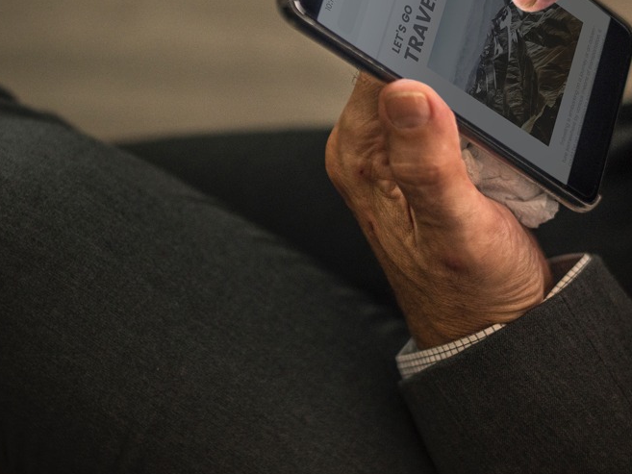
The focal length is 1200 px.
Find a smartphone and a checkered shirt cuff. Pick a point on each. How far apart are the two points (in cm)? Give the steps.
Smartphone: at (454, 16), depth ≈ 45.6 cm
Checkered shirt cuff: at (447, 350), depth ≈ 45.0 cm
Gap across the image ≈ 12.6 cm
Depth gap = 45.6 - 45.0 = 0.6 cm
Straight-line distance = √(gap across the image² + depth gap²) = √(12.6² + 0.6²) = 12.6 cm
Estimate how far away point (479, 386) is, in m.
0.43
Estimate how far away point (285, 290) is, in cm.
48.7
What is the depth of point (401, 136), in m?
0.40
